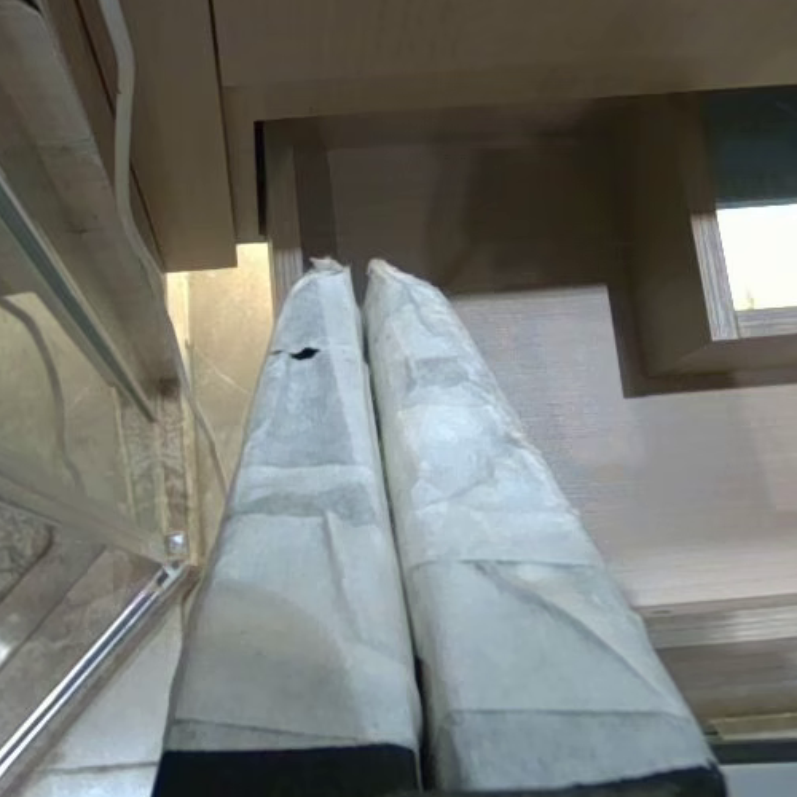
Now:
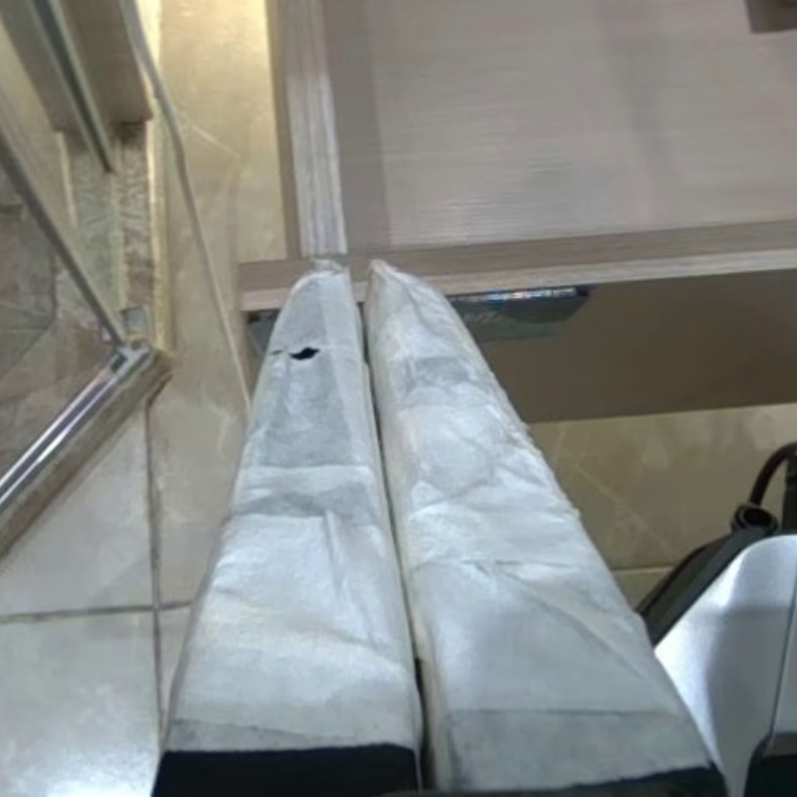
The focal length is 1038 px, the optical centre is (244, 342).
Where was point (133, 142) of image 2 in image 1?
[170, 395]
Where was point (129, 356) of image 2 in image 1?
[170, 573]
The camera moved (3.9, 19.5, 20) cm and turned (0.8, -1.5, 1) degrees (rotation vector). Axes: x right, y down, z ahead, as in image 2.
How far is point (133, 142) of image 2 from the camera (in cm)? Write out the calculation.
In image 1: (170, 395)
Lens distortion: small
Without the rotation = (170, 395) rotated by (-0.8, 1.5, -1) degrees = (198, 410)
Shift in y = 410 − 142 = 268 px
Pixels from centre = 410 − 342 = 68 px
Depth = (focal length × move down − pixels from centre × move ahead) ÷ shift = (1038 × 19.5 − 68 × 20) ÷ 268 = (20241 − 1360) ÷ 268 = 18881 ÷ 268 = 70.5 cm
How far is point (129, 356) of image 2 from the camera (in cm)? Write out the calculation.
In image 1: (170, 573)
Lens distortion: small
Without the rotation = (170, 573) rotated by (-0.8, 1.5, -1) degrees = (201, 589)
Shift in y = 589 − 356 = 233 px
Pixels from centre = 589 − 342 = 247 px
Depth = (focal length × move down − pixels from centre × move ahead) ÷ shift = (1038 × 19.5 − 247 × 20) ÷ 233 = (20241 − 4940) ÷ 233 = 15301 ÷ 233 = 65.7 cm
